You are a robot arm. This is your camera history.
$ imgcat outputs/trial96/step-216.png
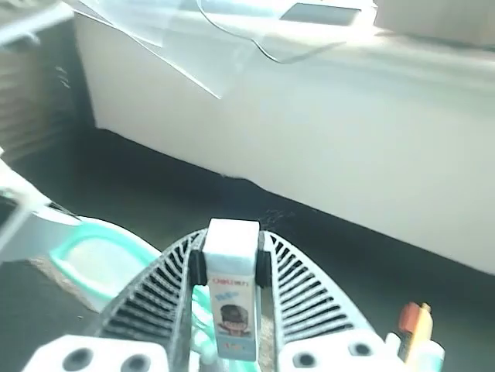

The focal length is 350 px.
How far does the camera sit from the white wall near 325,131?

Its depth is about 19.4 in.

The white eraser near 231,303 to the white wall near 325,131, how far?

15.7 in

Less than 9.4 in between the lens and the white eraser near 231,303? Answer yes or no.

yes

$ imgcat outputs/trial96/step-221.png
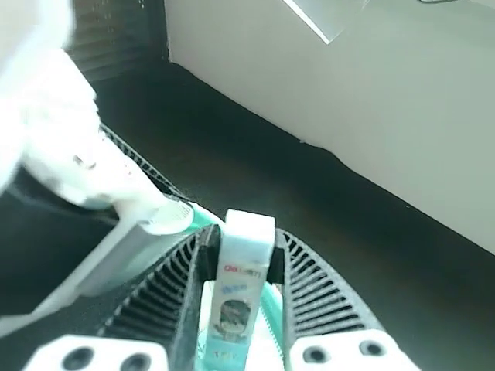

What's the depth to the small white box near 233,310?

Looks like 5.1 in.

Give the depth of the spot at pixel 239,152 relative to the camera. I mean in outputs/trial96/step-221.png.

About 19.3 in from the camera.

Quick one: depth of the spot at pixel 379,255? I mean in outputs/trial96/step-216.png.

Close to 19.5 in.

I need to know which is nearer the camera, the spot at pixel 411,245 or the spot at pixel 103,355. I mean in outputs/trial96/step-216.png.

Should be the spot at pixel 103,355.

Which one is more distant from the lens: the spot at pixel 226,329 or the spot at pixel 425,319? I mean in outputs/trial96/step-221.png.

The spot at pixel 425,319, I'd say.

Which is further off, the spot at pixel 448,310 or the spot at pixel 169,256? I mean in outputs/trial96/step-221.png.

The spot at pixel 448,310 is farther.

